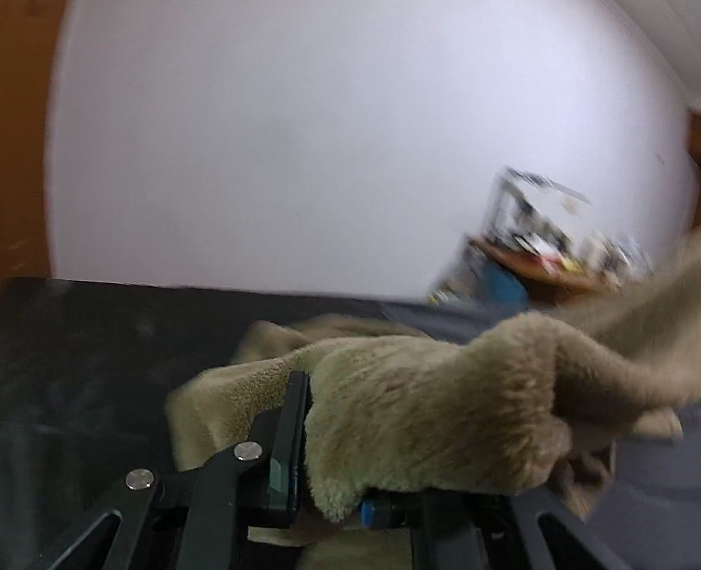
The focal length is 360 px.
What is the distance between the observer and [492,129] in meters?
1.58

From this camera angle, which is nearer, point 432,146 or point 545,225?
point 432,146

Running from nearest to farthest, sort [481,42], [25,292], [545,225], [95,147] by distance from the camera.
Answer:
[25,292]
[95,147]
[481,42]
[545,225]

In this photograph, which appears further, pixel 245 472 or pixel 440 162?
pixel 440 162

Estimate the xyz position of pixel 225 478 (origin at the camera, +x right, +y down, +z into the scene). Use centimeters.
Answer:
(-2.6, 4.2, 6.5)

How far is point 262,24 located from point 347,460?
1.48m

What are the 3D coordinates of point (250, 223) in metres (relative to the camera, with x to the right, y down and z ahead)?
(-0.410, -0.253, 1.412)

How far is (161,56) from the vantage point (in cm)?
98.2

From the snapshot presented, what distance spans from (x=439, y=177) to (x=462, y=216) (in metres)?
0.25

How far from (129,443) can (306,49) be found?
4.647 ft

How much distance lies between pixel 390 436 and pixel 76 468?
0.890 ft

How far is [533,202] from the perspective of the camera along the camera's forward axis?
6.054ft

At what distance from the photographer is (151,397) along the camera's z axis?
0.28 m

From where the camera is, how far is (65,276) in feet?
3.87

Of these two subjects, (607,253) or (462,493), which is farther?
(607,253)

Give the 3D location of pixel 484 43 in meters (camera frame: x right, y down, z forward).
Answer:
(0.681, -1.186, 1.367)

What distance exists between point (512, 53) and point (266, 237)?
1573 mm

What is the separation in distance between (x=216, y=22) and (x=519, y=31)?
1499 millimetres

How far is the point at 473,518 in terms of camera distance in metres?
0.06

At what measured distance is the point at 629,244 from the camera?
2.13m

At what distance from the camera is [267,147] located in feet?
4.28

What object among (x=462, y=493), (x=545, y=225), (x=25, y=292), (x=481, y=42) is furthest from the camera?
(x=545, y=225)

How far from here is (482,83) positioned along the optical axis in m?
1.46
